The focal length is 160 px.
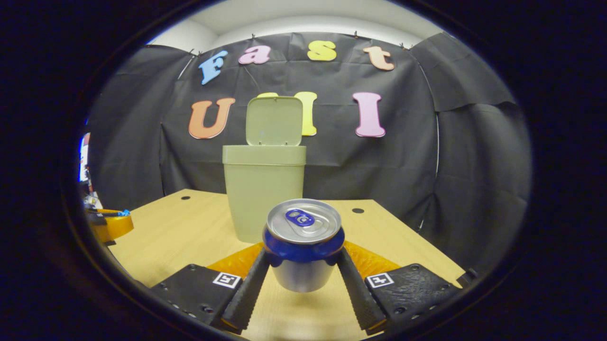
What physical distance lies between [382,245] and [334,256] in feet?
1.230

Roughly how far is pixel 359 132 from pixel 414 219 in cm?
73.2

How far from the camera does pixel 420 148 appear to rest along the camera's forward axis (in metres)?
0.673

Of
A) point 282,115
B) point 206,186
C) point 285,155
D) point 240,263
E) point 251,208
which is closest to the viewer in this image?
point 240,263

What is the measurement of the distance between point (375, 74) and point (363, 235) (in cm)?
98.8

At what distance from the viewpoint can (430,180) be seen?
2.275 feet

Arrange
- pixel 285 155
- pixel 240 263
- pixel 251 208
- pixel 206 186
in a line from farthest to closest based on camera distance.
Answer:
pixel 206 186
pixel 251 208
pixel 285 155
pixel 240 263

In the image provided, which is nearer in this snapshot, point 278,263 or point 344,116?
point 278,263

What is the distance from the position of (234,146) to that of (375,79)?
887mm

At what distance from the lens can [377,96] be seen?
2.196ft

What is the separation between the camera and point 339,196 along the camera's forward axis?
80.7cm

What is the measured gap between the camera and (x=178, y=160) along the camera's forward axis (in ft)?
2.407

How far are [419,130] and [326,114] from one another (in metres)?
0.566

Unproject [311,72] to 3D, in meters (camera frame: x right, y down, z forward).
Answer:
(0.037, -0.712, 0.718)

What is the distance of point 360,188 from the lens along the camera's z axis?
0.790m

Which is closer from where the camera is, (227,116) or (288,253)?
(288,253)

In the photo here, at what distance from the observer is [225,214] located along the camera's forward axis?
1.718 ft

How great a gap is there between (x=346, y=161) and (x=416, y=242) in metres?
0.556

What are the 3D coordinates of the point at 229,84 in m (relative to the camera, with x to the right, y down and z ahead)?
(-0.493, -0.677, 0.724)

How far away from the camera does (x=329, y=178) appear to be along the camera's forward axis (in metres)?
0.792

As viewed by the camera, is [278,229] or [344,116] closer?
[278,229]

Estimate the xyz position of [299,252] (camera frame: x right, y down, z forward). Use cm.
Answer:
(-0.3, 5.7, 8.7)

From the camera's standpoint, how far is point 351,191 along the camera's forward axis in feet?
2.619
